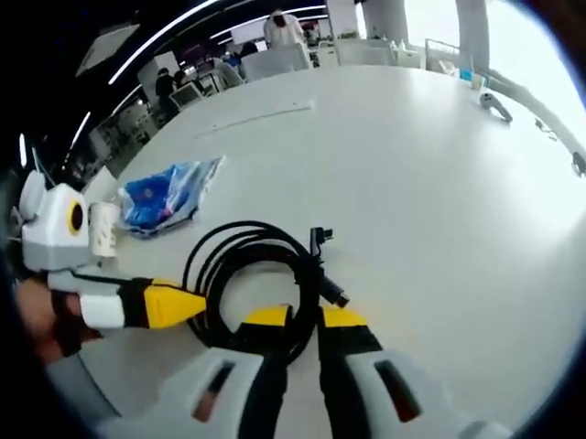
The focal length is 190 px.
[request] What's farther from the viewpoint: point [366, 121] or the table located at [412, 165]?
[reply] Point [366, 121].
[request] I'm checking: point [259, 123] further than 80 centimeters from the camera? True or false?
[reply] False.
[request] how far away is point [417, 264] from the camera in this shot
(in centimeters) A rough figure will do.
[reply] 13 centimeters.
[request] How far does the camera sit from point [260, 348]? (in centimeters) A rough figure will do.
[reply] 6 centimeters.
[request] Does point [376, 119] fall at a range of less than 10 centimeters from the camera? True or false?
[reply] False.
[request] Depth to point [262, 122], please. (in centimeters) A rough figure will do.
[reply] 34 centimeters.
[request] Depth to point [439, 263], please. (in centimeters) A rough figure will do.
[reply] 12 centimeters.
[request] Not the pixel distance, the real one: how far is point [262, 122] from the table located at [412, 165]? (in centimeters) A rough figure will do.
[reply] 28 centimeters.
